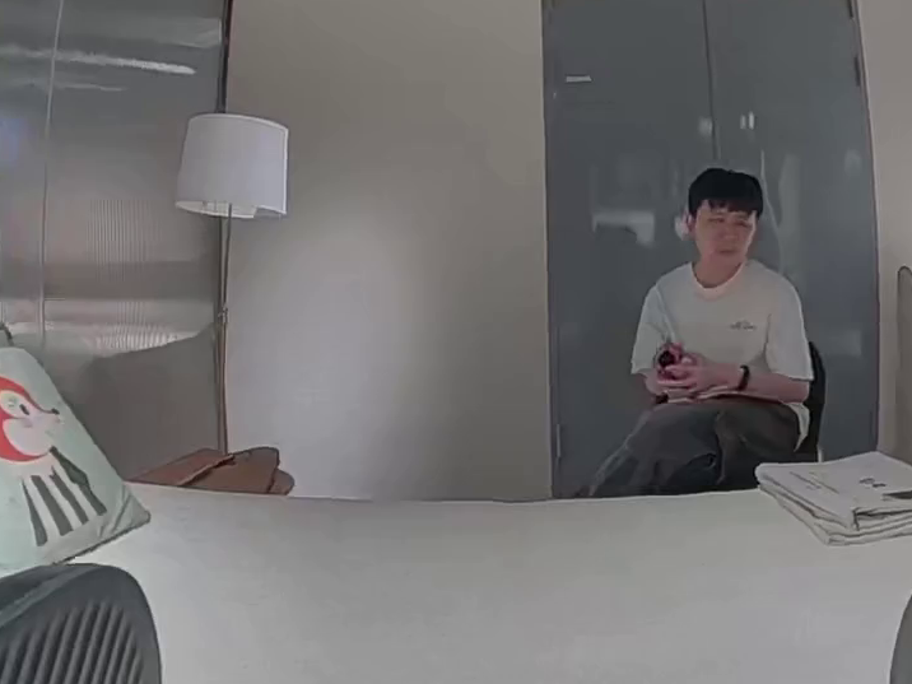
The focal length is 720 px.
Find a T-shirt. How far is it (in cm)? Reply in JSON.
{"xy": [750, 319], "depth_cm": 189.3}
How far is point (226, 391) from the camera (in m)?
2.85
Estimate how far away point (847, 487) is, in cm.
114.2
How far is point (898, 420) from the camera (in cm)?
286.1
